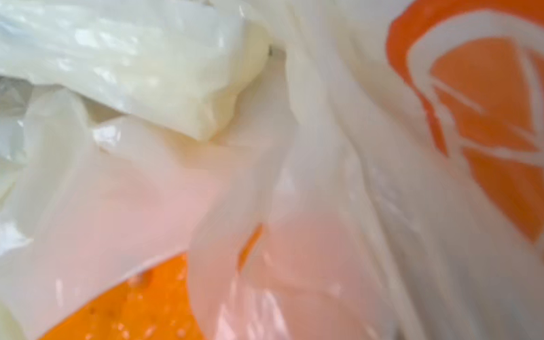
does the camera sit more than 10 cm from point (87, 81)
(Y/N)
N.
How far is point (37, 147) from me, looking through this camera? Use cm. A rough figure will do.
Roughly 8 cm.
What distance separates point (44, 142) from the camera? Use cm. A rough figure will do.
Roughly 8 cm.
What depth does the camera see point (129, 144) at? Use cm. A rough figure will do.
Roughly 7 cm.
How far off is point (150, 33) from whoever took this picture? Use cm. A rough figure will do.
Roughly 7 cm.
